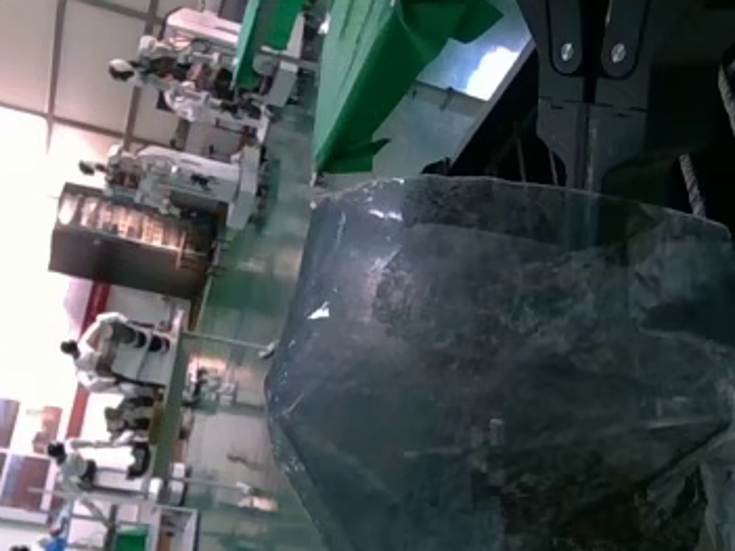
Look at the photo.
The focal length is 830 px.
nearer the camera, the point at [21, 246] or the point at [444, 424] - the point at [444, 424]
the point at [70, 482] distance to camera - 21 feet
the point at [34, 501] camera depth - 24 feet
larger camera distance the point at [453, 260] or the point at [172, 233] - the point at [172, 233]
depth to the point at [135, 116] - 27 feet
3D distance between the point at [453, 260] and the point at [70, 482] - 23 feet
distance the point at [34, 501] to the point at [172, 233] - 9 feet
